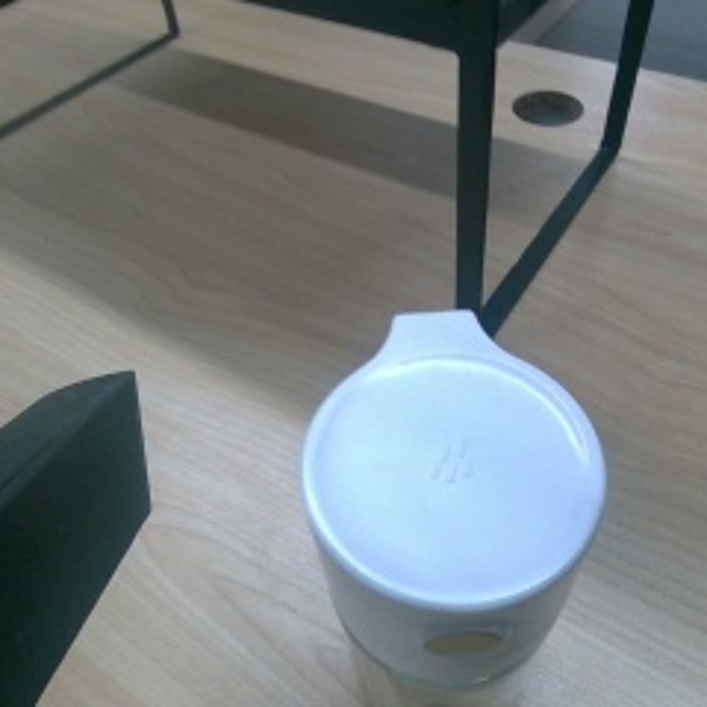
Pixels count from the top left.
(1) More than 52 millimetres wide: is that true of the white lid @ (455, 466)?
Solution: yes
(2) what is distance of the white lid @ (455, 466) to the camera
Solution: Looks like 5.6 inches.
